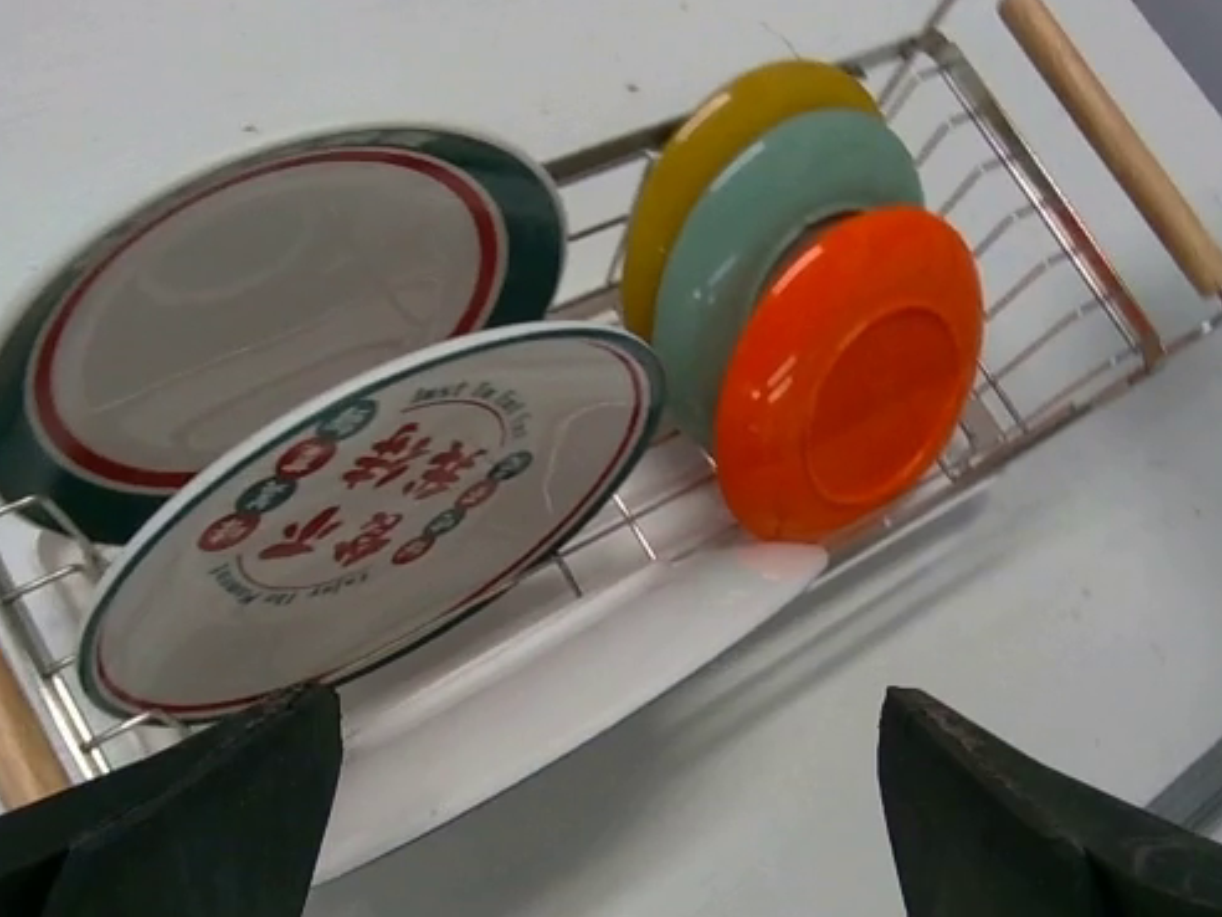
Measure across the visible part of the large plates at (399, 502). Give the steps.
True size ≈ 18.6 cm
Endpoints: (87, 690), (649, 353)
Size in pixels = √((649 - 87)² + (690 - 353)²) = 655 px
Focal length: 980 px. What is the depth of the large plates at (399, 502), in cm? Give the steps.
Depth = focal length × true size / size in pixels = 980 × 18.6 / 655 = 27.8 cm
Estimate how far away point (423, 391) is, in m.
0.264
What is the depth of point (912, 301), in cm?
38.2
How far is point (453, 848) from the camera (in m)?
0.413
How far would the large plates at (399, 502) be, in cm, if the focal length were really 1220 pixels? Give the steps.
Depth = focal length × true size / size in pixels = 1220 × 18.6 / 655 = 34.6 cm
